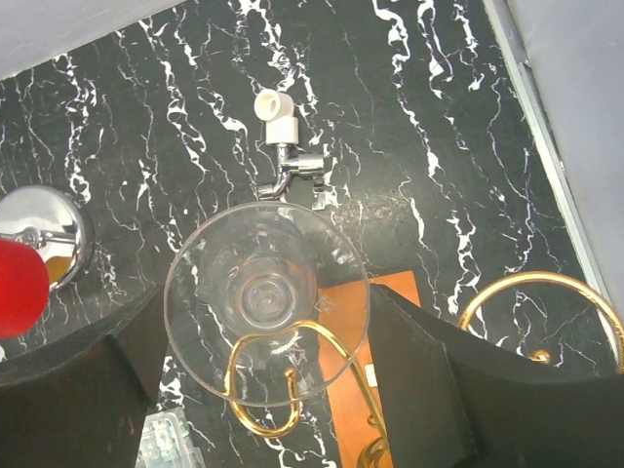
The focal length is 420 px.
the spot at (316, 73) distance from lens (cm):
51.0
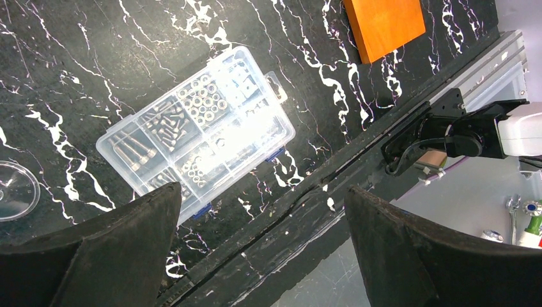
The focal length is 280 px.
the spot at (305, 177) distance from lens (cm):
44.2
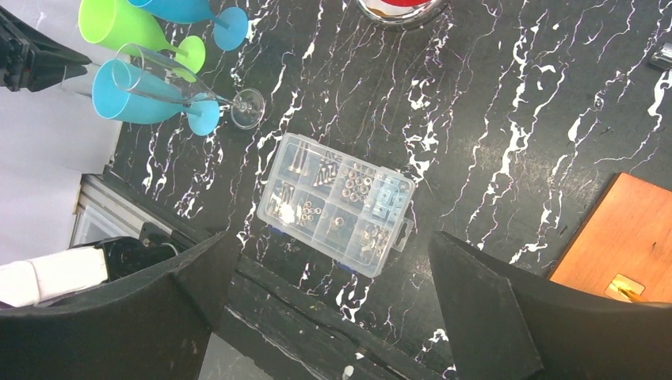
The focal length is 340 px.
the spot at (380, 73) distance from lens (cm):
47.8
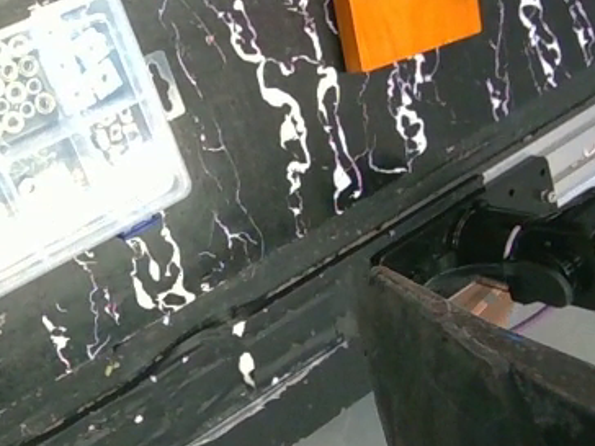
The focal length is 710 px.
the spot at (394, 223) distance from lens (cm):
59.6
